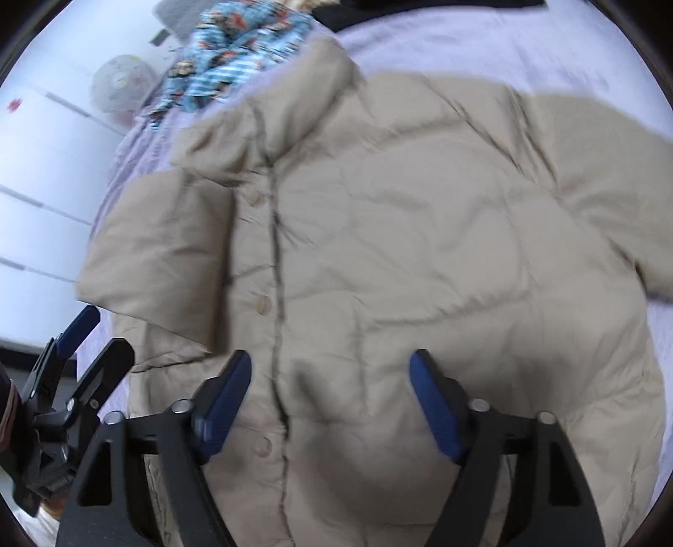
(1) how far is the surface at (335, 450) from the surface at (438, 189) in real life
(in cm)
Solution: 16.4
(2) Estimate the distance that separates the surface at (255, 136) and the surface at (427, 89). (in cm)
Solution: 13.5
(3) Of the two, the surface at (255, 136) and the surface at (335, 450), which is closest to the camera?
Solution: surface at (335, 450)
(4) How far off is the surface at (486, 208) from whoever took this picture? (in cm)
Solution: 12.0
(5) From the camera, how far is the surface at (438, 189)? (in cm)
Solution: 13.8
